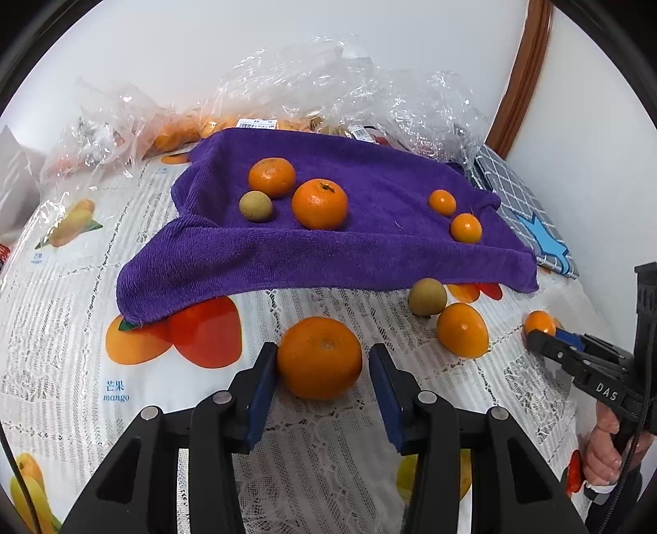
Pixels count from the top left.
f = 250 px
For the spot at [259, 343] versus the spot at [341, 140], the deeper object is the spot at [341, 140].
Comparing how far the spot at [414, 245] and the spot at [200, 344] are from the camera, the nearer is the spot at [200, 344].
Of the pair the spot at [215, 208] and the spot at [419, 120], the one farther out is the spot at [419, 120].
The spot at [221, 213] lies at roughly 0.180 m from the camera.
